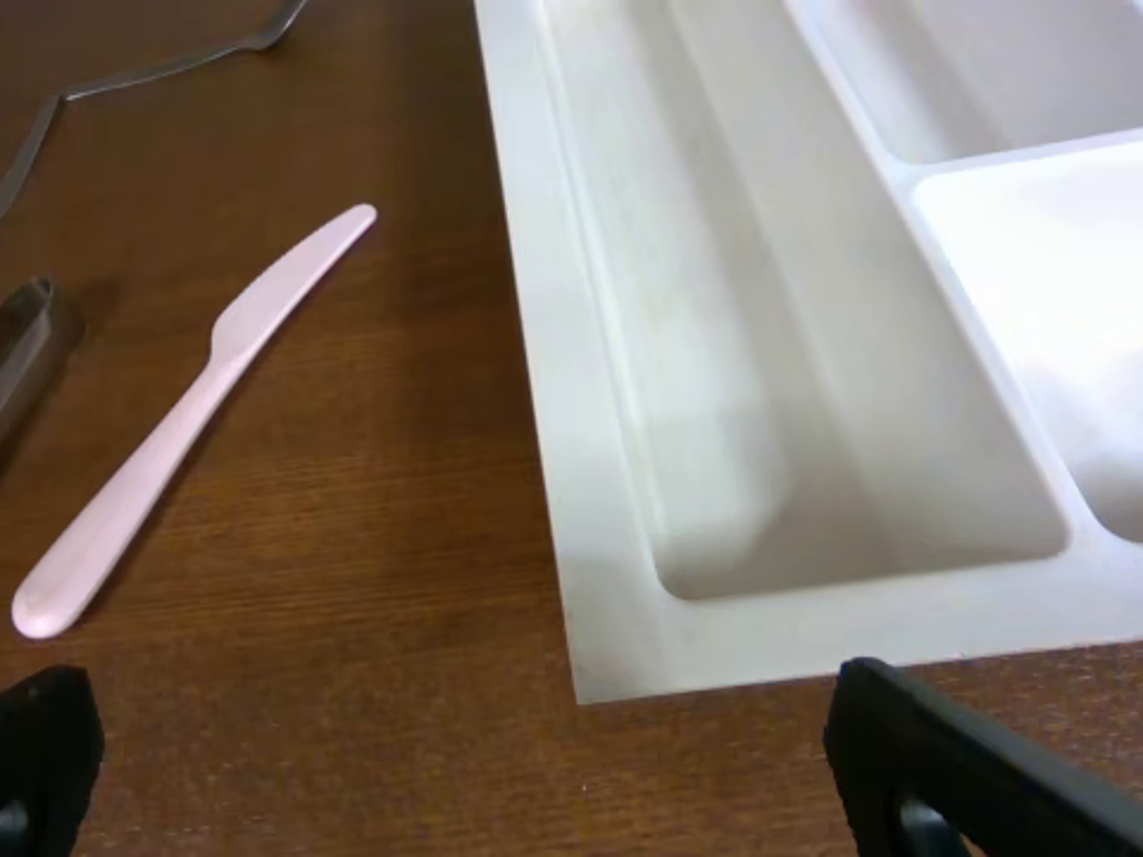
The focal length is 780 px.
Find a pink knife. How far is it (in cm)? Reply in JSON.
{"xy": [72, 570], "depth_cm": 21.8}
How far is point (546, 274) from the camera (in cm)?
18.8
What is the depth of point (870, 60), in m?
0.279
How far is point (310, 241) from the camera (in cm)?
27.5
